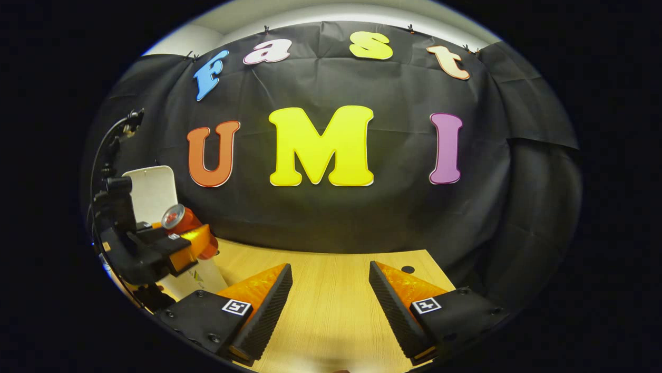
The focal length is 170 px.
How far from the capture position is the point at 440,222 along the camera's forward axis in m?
0.582

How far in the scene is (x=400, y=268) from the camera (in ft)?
1.783

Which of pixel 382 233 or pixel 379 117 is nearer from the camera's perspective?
pixel 379 117

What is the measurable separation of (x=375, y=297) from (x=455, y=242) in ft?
1.656

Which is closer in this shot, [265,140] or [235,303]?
[235,303]

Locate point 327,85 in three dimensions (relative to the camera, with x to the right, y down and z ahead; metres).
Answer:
(-0.015, -0.416, 0.504)

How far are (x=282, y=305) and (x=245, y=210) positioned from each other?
0.617 meters

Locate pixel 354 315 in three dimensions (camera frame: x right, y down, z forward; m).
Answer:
(0.066, 0.413, 0.334)

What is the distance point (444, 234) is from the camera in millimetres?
594

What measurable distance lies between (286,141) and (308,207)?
0.912 ft

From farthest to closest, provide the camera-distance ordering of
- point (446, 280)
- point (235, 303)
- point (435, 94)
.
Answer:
point (435, 94) > point (446, 280) > point (235, 303)

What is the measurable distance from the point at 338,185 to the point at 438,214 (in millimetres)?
431

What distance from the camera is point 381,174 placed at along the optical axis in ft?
1.830

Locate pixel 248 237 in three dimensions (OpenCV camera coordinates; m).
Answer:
(-0.372, 0.256, 0.658)

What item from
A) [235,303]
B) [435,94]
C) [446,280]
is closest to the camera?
[235,303]

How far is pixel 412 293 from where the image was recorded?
79 mm

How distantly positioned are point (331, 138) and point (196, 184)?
2.212 ft

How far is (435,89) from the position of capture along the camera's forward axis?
46.2 cm

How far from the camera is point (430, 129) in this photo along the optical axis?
504mm

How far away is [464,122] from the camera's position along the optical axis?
47.0 cm

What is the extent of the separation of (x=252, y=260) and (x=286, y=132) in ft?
1.928

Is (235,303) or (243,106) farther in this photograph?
(243,106)

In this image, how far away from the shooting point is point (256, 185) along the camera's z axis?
1.954 feet
